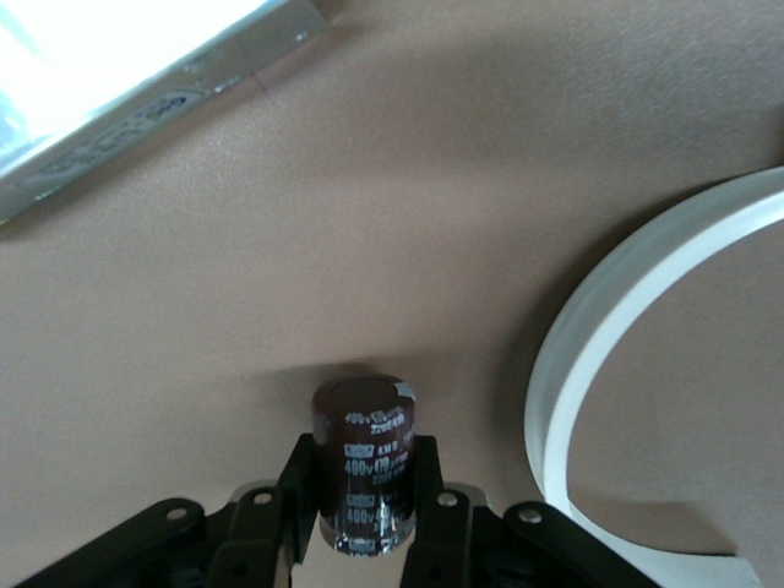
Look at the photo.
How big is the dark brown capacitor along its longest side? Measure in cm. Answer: 5.1 cm
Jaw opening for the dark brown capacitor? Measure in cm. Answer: 2.6 cm
